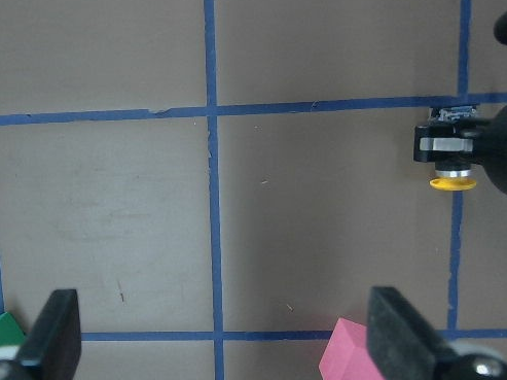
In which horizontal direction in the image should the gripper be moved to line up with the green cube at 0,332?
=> left
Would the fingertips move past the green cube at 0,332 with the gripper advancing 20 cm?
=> no
